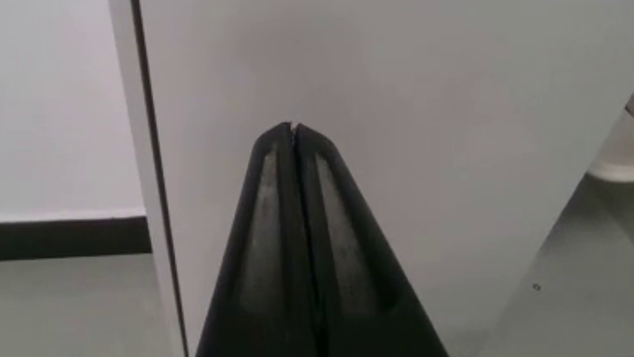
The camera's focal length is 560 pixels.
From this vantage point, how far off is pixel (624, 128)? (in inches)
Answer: The camera is 18.7 in from pixel (624, 128).
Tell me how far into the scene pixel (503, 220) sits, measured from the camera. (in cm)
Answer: 38.8 cm.
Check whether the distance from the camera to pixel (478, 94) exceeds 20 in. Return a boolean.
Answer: False
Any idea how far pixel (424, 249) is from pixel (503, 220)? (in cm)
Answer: Looks like 5.5 cm.
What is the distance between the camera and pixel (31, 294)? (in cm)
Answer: That's 74.9 cm.
